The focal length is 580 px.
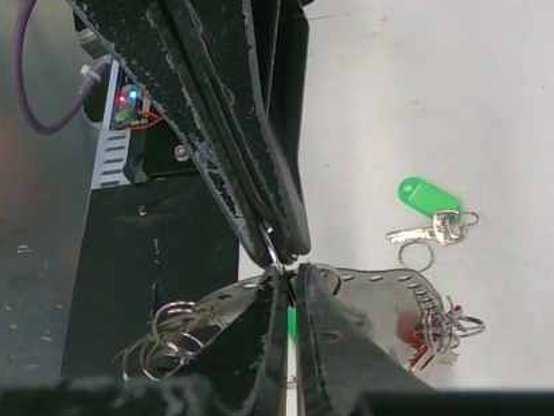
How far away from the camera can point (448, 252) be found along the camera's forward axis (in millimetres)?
389

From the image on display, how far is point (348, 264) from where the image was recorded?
401 mm

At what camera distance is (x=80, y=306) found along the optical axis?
0.43 m

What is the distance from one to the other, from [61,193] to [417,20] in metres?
0.33

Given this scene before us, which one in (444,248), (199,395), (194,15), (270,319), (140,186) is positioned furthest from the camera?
(140,186)

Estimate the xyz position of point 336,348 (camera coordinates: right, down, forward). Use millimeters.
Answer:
(9, 22, 90)

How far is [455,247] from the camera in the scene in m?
0.39

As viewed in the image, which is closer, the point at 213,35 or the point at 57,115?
the point at 213,35

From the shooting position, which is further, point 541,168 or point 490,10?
point 490,10

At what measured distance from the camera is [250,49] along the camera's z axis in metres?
0.13

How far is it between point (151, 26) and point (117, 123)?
1.293 ft

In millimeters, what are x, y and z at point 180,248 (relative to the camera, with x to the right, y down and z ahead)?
(-71, 30, 434)

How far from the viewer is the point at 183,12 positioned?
128mm

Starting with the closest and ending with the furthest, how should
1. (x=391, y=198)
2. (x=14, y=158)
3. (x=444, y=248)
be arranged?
(x=444, y=248) → (x=391, y=198) → (x=14, y=158)

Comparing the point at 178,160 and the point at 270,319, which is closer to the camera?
the point at 270,319

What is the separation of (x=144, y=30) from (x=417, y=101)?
0.35m

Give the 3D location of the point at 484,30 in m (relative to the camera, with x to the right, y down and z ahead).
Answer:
(0.171, -0.146, 0.469)

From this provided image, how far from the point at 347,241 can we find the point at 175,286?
127 mm

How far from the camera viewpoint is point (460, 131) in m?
0.43

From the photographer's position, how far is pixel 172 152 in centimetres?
47.4

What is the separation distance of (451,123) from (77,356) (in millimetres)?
320

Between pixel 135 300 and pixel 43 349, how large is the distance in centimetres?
7.4

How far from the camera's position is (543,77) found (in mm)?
436
